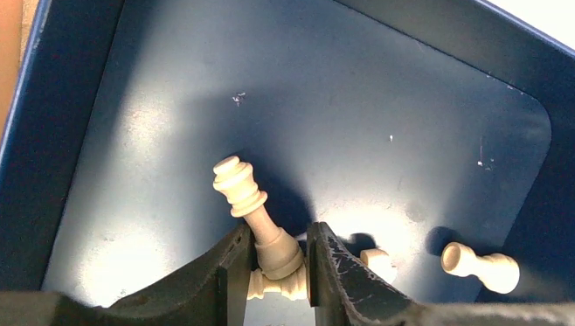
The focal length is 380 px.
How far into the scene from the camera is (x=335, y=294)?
78 millimetres

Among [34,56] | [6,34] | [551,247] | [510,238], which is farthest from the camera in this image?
[510,238]

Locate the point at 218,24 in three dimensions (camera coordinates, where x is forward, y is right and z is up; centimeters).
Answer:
(13.5, -2.4, 4.9)

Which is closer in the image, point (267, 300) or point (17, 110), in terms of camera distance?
point (17, 110)

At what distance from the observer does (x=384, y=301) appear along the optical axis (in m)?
0.073

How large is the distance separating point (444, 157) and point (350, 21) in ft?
0.226

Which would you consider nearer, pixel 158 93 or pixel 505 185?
pixel 158 93

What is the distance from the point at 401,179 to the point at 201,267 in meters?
0.095

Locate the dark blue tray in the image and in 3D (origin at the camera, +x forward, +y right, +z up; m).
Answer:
[347,103], at (0.147, 0.024, 0.023)

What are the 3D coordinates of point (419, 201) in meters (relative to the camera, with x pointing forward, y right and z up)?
(0.160, 0.058, -0.017)

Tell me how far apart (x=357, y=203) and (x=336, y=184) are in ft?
0.041

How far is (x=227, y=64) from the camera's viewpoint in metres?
0.138

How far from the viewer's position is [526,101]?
15.7cm

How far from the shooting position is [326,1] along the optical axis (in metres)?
0.138

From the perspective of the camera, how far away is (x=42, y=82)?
0.282 feet

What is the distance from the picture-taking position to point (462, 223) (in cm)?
16.5

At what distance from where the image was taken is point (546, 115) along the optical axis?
0.159 m

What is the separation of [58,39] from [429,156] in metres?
0.134
